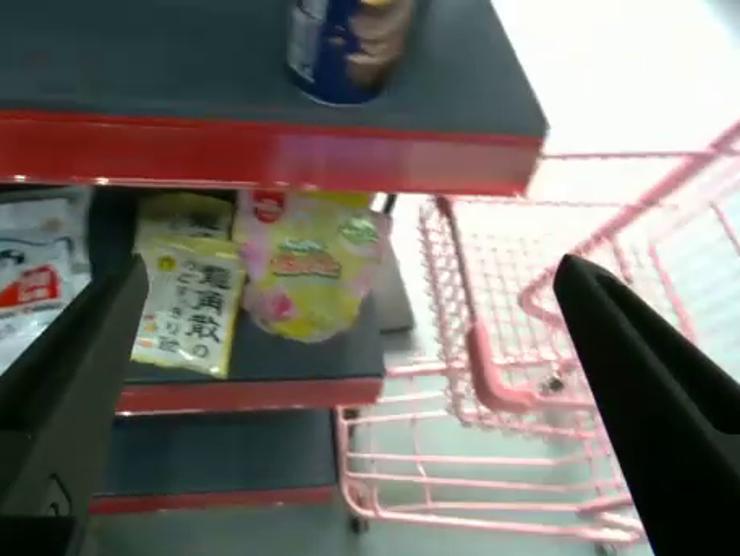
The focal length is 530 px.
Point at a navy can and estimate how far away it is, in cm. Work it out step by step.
Pixel: (347, 46)
Opposite edges: (287, 52), (402, 52)
Size in the image = 402 - 287 = 115 px
Physical size ~ 6.5 cm
Depth = focal length * physical size / size in the image = 530 * 6.5 / 115 = 30.0 cm
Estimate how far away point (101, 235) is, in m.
0.736
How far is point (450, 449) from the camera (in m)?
1.188
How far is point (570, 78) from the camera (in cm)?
212.1
